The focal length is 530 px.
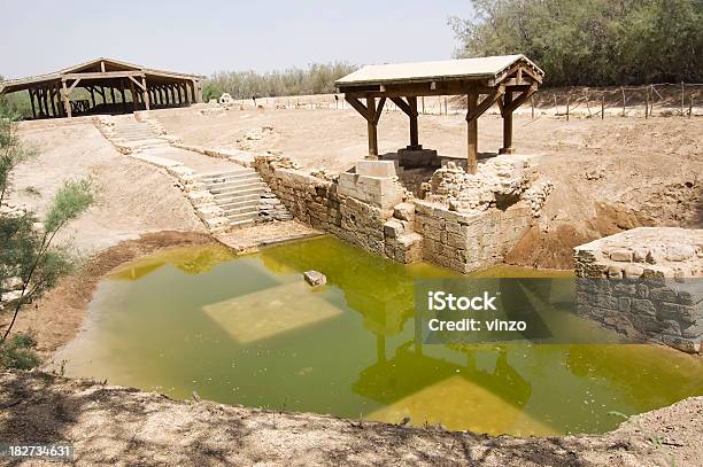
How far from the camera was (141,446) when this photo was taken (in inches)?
156

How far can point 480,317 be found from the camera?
8.91 m

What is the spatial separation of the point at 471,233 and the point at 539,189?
222cm

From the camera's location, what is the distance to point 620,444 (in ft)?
13.2

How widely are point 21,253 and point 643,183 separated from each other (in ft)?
36.9

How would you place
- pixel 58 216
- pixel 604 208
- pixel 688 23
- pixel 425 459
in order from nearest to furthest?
1. pixel 425 459
2. pixel 58 216
3. pixel 604 208
4. pixel 688 23

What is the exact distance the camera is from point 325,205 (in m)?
13.6

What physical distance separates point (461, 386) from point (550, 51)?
24724mm

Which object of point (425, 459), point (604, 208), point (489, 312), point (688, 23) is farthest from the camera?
point (688, 23)

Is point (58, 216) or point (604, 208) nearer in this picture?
point (58, 216)

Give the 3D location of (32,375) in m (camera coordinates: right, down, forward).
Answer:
(-3.22, 1.44, 5.32)

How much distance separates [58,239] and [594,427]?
12.1 meters

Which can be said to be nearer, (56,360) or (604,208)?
(56,360)

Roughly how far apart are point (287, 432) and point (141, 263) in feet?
29.3

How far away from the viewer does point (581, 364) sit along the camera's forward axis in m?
7.00

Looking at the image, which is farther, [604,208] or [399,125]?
[399,125]

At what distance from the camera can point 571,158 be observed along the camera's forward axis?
41.3 ft

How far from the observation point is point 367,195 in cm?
1185

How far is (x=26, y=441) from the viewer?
12.9 feet

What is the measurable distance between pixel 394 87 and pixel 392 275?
4033mm

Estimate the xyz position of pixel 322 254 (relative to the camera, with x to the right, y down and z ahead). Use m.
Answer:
(-0.69, 0.49, 12.40)

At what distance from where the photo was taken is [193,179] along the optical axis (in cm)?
1538

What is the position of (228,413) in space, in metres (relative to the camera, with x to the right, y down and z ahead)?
(-1.10, 1.61, 4.71)
